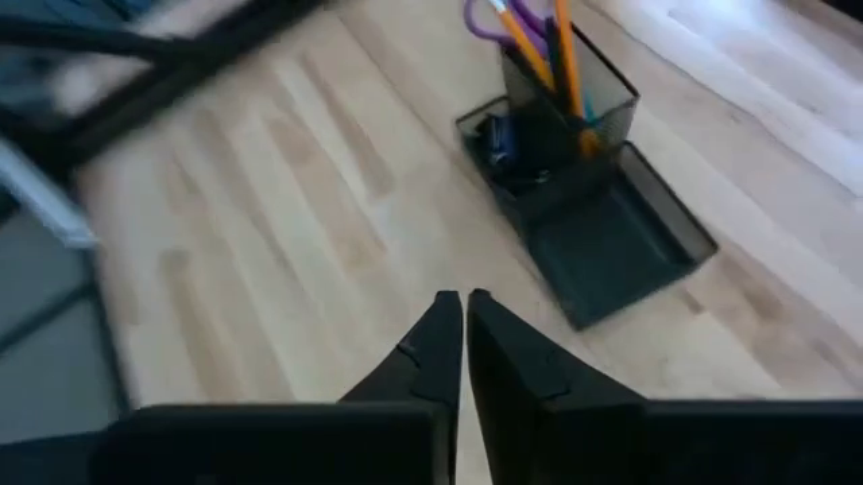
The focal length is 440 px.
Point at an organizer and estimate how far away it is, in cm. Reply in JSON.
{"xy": [615, 237], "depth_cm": 35.5}
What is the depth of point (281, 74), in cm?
50.4
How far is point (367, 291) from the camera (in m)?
0.39
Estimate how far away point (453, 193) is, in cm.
40.2
